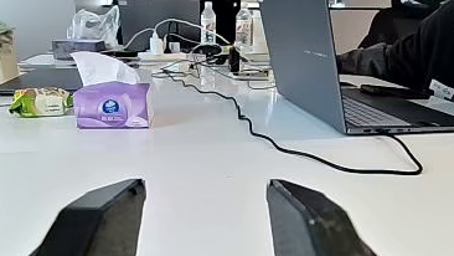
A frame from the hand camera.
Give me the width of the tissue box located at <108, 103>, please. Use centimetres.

About 7.6 cm, judging by the image.

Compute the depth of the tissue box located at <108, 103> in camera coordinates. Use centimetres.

Depth: 64.5 cm.

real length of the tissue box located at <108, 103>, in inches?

Looks like 5.0 in.

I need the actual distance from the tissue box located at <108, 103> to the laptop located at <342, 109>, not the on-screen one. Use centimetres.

Best guess: 39.6 cm.

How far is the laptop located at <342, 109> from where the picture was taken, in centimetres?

61.9 cm from the camera.

